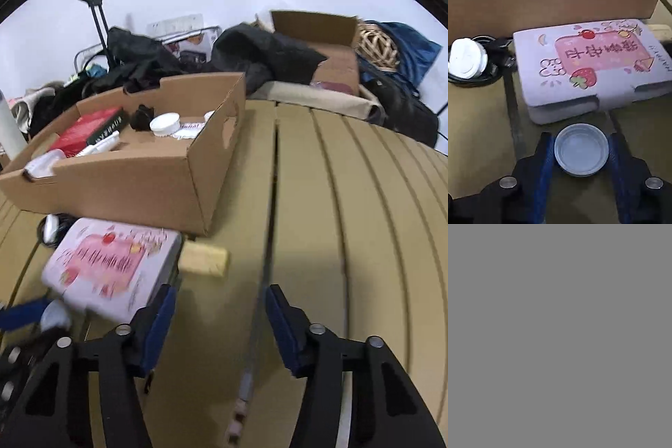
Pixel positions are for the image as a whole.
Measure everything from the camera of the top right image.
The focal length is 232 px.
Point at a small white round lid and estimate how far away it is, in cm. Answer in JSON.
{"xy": [581, 155], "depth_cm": 12.0}
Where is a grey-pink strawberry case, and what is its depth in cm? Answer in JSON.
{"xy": [593, 63], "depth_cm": 14.3}
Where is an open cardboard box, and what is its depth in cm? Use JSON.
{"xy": [492, 7], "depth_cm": 14.6}
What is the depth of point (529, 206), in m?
0.07
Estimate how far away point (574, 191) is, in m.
0.12
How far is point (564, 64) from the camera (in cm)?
14.1
